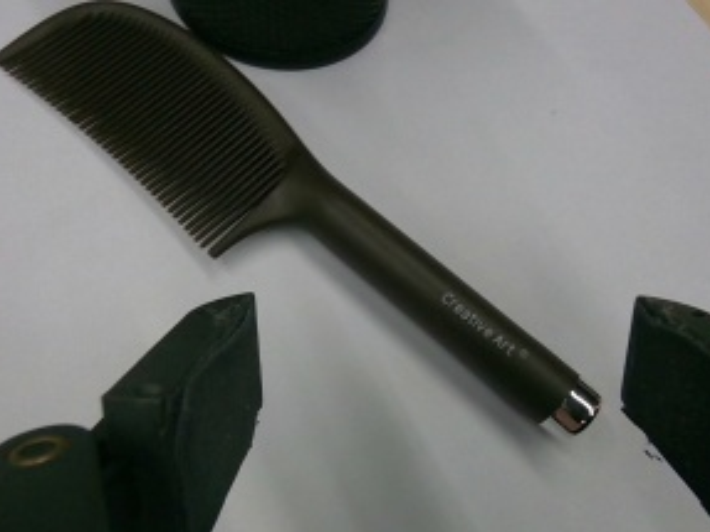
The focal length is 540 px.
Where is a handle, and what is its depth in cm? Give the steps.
Position in the image: (515, 364)
Opposite edges: (289, 181), (587, 422)
Apparent size = √((587 - 289)² + (422 - 181)²) = 383 px
True size ≈ 11.1 cm
Depth = focal length · true size / apparent size = 540 · 11.1 / 383 = 15.7 cm
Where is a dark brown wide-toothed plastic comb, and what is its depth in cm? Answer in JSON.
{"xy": [142, 85], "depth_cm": 17.7}
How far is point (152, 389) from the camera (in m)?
0.064
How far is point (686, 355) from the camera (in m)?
0.082
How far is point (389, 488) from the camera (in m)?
0.149
